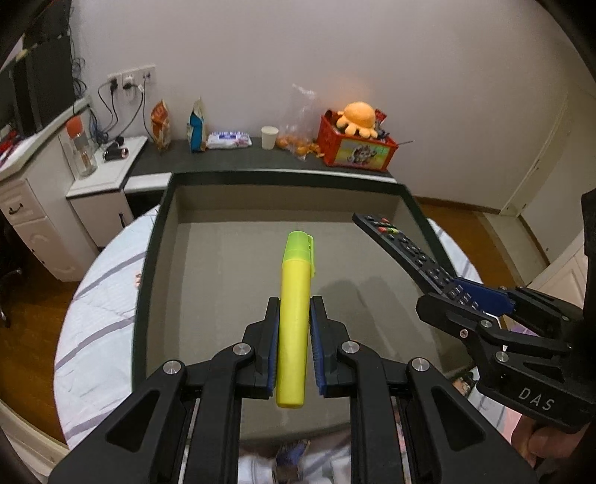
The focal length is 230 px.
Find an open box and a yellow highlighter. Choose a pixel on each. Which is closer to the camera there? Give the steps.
Open box: at (149, 261), depth: about 14.9 cm
Yellow highlighter: at (296, 309), depth: about 10.5 cm
Compare the depths: 10.5 < 14.9
Answer: yellow highlighter
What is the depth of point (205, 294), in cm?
19.2
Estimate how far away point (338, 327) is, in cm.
9.6
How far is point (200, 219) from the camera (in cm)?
24.0
